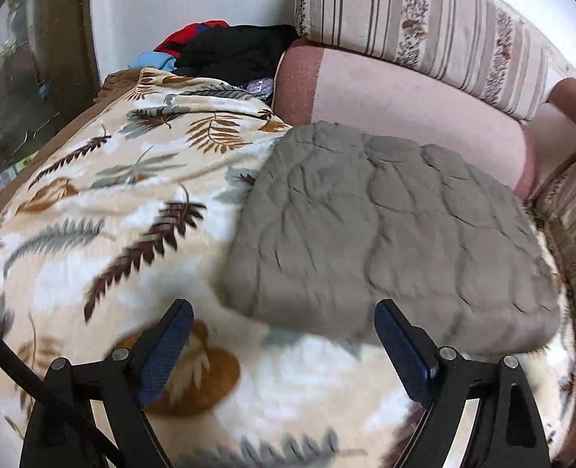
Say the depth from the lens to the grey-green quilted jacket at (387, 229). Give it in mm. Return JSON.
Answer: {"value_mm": 225}
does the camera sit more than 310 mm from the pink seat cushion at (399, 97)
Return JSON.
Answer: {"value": true}
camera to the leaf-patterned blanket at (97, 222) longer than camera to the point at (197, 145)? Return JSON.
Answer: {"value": false}
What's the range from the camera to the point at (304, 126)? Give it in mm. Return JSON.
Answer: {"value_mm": 357}
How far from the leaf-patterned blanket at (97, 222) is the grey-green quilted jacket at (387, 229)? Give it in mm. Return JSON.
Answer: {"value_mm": 383}
